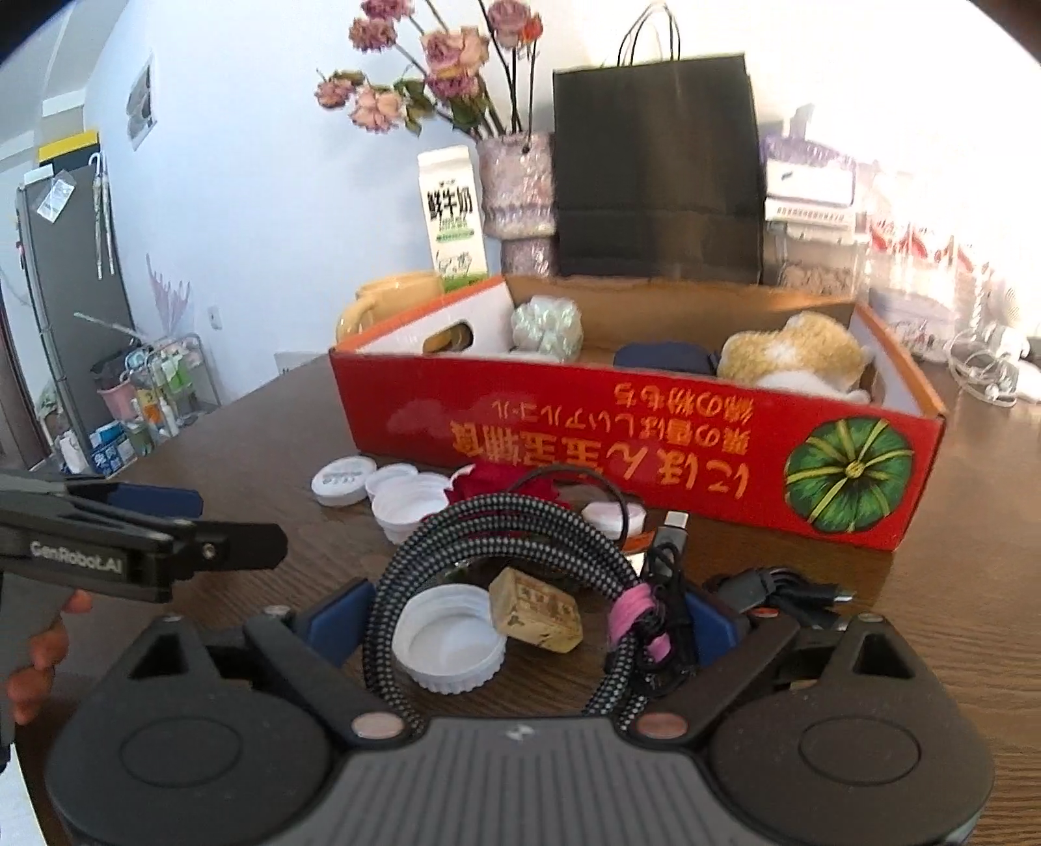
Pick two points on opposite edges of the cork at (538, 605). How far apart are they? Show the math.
Real size ~ 2.1 cm
Edge pixels: (521, 642), (548, 584)
Size in pixels = sqrt((548 - 521)**2 + (642 - 584)**2) = 64 px
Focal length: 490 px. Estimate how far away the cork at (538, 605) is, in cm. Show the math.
Depth = focal length * real size / size in pixels = 490 * 2.1 / 64 = 16.1 cm
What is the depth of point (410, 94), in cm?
52.3
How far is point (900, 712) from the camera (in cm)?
4.6
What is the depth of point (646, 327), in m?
0.403
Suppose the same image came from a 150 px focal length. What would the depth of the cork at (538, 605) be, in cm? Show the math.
Depth = focal length * real size / size in pixels = 150 * 2.1 / 64 = 4.9 cm
